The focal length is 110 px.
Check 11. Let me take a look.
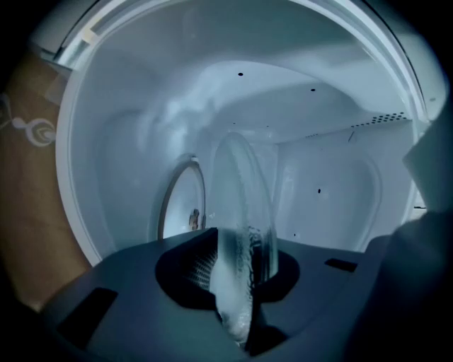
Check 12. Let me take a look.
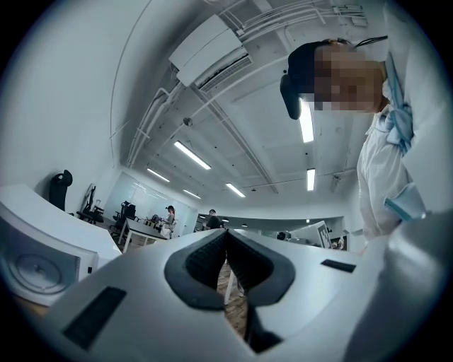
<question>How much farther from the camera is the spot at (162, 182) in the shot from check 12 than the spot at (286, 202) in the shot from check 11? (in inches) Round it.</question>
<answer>175 inches</answer>
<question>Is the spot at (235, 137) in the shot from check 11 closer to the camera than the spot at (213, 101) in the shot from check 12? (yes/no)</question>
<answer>Yes</answer>
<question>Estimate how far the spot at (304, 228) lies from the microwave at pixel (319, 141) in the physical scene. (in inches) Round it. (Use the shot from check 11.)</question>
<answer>6 inches</answer>
